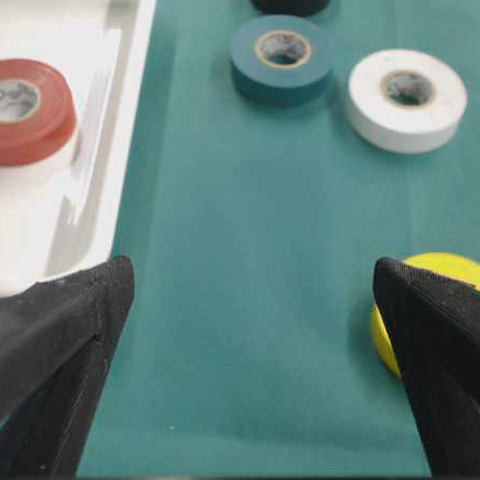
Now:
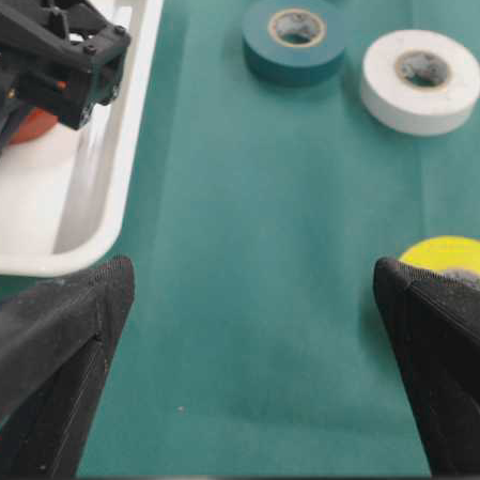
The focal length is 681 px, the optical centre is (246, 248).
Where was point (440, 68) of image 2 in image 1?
[425, 87]
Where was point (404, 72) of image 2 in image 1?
[389, 91]
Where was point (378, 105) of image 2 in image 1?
[363, 123]
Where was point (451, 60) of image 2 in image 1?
[435, 78]
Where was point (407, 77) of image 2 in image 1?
[392, 96]
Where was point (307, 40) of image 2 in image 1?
[294, 60]
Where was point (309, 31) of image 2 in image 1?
[296, 52]
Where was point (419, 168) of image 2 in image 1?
[405, 185]
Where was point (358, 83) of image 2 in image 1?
[344, 102]
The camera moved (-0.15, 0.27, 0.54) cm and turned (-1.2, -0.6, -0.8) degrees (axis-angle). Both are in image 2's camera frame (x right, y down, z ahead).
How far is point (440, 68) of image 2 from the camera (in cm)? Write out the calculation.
Same point in image 1: (425, 87)
Lens distortion: small
Corrected for the turn = (425, 87) rotated by (1.2, 0.6, 0.8) degrees = (436, 74)
Shift in y = 74 - 68 = 6 px, too small to triangulate
Depth ~ 43.9 cm
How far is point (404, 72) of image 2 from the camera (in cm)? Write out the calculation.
Same point in image 1: (389, 91)
Lens distortion: small
Corrected for the turn = (389, 91) rotated by (1.2, 0.6, 0.8) degrees = (400, 78)
Shift in y = 78 - 72 = 6 px, too small to triangulate
Depth ~ 44.1 cm
